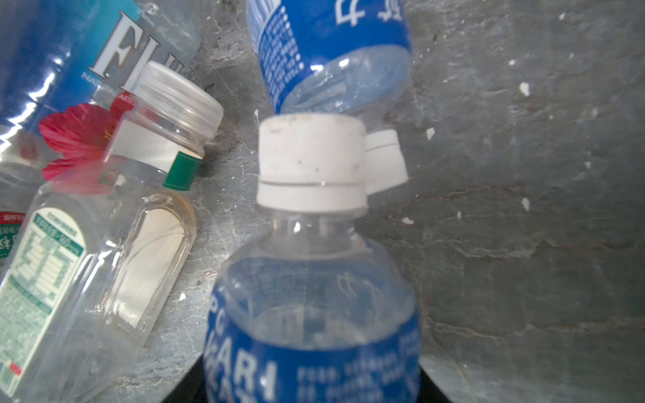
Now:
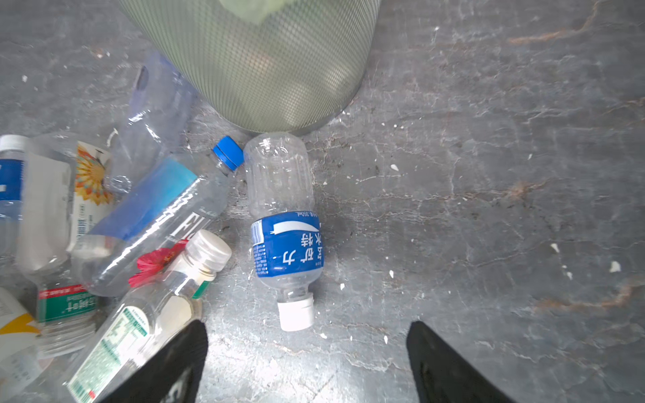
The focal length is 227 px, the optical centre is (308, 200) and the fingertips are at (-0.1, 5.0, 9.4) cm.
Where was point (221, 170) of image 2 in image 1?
out of view
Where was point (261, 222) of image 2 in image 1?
out of view
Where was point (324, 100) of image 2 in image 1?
out of view
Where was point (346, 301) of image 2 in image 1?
[441, 156]
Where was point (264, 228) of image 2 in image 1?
out of view
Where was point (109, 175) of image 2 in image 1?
out of view
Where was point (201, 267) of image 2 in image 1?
[170, 127]
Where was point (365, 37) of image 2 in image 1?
out of view
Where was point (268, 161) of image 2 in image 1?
out of view
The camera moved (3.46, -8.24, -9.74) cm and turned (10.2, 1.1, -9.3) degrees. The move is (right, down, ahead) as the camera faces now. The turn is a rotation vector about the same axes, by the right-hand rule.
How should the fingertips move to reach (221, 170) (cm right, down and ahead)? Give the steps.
In image 1: out of view, so can't triangulate
Depth: about 23.1 cm
Right of the camera: about -8.9 cm
Down from the camera: about -2.9 cm
From the fingertips = (right, down, depth) - fingertips = (-8.9, -2.9, 23.1) - (-0.1, 5.0, 9.4) = (-8.8, -7.9, 13.7) cm
Would the fingertips close on that exact spot? no
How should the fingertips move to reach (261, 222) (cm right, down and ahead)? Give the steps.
In image 1: out of view, so can't triangulate
Depth: about 19.1 cm
Right of the camera: about -4.0 cm
Down from the camera: about 1.7 cm
From the fingertips = (right, down, depth) - fingertips = (-4.0, 1.7, 19.1) - (-0.1, 5.0, 9.4) = (-3.9, -3.3, 9.7) cm
Would the fingertips close on that exact spot? no
